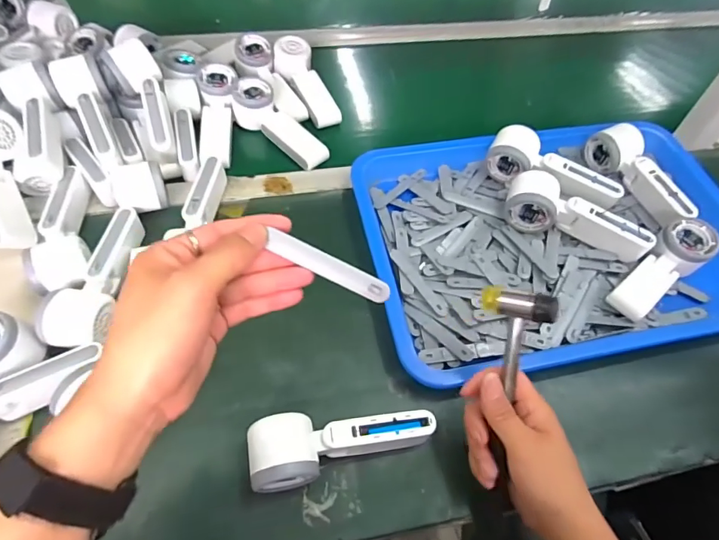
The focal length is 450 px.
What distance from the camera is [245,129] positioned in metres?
0.692

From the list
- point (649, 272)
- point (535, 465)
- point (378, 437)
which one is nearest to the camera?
point (535, 465)

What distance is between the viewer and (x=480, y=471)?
0.382 metres

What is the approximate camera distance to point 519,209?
544 mm

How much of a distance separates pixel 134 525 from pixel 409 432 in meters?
0.251

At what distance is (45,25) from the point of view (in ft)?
2.411

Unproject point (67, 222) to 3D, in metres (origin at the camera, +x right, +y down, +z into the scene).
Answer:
(-0.341, -0.056, 0.531)

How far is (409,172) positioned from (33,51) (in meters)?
0.604

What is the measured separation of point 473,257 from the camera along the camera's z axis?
1.735 feet

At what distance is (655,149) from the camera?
0.665 metres

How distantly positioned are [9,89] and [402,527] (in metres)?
0.670

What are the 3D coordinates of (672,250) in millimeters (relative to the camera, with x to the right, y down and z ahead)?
(367, -23, 533)

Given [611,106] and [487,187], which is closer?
[487,187]

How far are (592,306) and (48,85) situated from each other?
2.328ft

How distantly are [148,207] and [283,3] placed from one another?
0.785m

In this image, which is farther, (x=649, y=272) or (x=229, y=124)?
(x=229, y=124)

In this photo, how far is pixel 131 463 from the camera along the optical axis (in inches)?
9.88

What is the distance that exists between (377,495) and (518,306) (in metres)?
0.214

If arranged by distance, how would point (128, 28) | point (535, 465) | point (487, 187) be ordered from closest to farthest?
point (535, 465) < point (487, 187) < point (128, 28)

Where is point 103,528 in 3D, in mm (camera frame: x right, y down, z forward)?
(-140, 141, 248)

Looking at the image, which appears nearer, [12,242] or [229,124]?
[12,242]

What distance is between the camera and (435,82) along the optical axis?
1.654 meters

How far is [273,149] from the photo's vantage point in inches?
27.17
